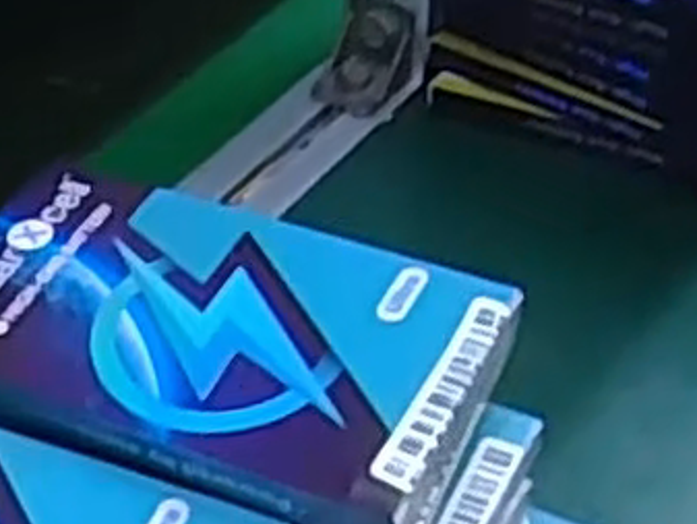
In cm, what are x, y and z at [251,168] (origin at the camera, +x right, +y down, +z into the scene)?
(-3.7, -3.6, 56.1)

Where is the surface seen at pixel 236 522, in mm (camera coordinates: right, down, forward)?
(-24, 56, 317)

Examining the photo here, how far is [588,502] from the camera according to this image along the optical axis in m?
0.451

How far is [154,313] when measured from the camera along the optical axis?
1.135 feet

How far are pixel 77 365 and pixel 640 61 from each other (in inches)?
10.76

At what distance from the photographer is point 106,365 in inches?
13.14

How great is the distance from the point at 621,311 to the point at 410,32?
0.147m

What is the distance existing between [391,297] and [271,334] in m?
0.031

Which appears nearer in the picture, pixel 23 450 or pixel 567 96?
pixel 23 450

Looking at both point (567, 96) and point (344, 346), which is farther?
point (567, 96)

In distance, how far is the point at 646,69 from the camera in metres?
0.530

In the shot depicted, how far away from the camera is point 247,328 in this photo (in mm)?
341

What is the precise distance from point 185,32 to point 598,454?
0.384 m

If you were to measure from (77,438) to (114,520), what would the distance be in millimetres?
22

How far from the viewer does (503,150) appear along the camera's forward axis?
58.3 cm

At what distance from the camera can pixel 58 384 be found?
333mm

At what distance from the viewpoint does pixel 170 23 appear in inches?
30.15

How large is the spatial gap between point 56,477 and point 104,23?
0.487 m

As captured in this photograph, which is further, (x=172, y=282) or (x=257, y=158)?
(x=257, y=158)

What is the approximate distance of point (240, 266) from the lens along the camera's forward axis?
0.359 m

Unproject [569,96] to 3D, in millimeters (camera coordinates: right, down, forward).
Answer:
(83, -62, 560)
